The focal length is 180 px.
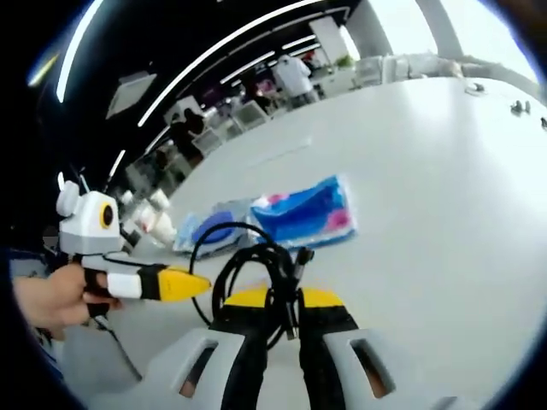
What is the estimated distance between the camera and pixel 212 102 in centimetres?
300.6

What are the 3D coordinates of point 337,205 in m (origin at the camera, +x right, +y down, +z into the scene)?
(0.069, -0.004, 0.218)

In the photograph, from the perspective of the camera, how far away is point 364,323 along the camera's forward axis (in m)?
0.117

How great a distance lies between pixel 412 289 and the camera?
11.4 centimetres

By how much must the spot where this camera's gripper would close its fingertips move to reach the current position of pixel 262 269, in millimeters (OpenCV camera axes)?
(-35, 20, 86)

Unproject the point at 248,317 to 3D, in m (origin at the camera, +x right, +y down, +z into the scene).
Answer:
(-0.015, 0.049, 0.070)

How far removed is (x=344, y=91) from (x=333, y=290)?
10.498 feet

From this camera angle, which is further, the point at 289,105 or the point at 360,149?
the point at 289,105

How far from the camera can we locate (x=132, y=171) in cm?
341.0

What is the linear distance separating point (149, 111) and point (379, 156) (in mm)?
5108

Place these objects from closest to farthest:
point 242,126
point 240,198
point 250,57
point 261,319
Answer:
point 261,319 → point 240,198 → point 242,126 → point 250,57

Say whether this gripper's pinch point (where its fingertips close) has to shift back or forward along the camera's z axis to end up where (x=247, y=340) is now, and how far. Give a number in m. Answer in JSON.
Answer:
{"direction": "back", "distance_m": 0.073}

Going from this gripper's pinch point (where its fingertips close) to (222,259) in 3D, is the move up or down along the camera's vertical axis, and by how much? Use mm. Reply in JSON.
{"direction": "down", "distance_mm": 24}

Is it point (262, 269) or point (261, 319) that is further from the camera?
point (262, 269)

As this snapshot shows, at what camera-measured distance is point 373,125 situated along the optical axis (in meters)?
0.366

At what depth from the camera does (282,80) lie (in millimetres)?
2224

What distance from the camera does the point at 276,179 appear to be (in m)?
0.373

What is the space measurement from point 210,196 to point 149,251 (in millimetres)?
281

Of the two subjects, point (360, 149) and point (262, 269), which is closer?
point (262, 269)

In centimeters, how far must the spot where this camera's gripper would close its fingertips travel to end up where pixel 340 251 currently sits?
7.6

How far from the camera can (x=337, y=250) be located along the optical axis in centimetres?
18.5

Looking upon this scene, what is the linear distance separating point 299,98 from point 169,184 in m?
3.611

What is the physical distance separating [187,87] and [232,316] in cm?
515.0

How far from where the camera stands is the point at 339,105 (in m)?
0.618

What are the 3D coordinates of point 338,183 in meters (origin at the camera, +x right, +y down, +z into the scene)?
(0.066, -0.030, 0.206)

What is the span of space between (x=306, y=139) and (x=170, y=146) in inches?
175.37

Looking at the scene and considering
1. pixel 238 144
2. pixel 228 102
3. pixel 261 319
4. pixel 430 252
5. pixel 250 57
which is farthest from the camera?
pixel 250 57
